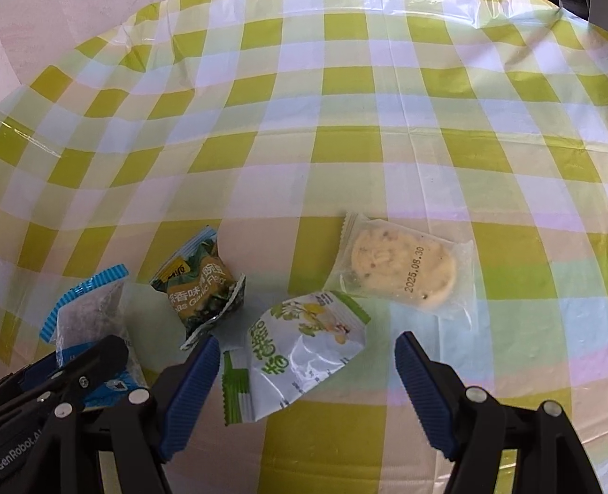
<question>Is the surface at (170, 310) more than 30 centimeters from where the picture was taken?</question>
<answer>nope</answer>
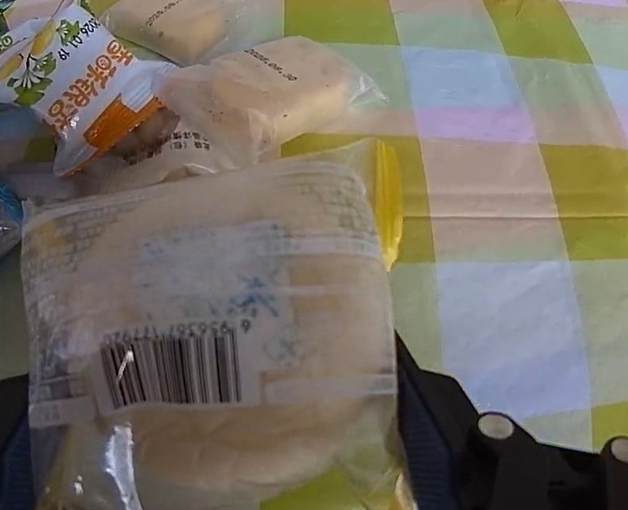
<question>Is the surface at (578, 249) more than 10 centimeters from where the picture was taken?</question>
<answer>yep</answer>
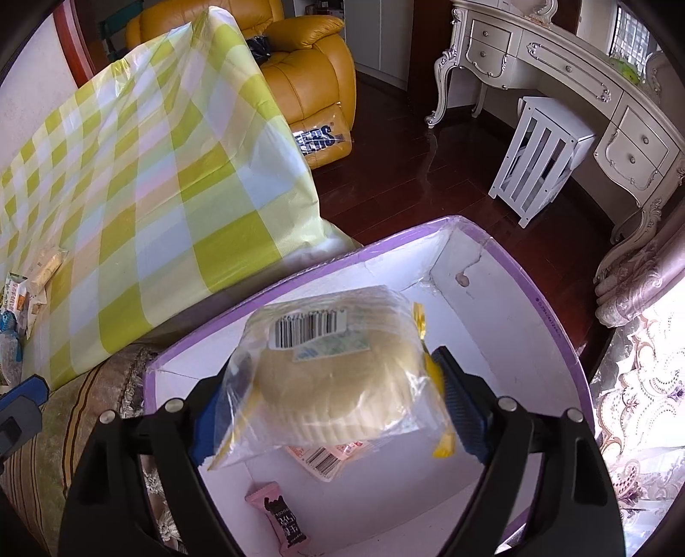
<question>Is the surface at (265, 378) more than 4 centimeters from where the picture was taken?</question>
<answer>yep</answer>
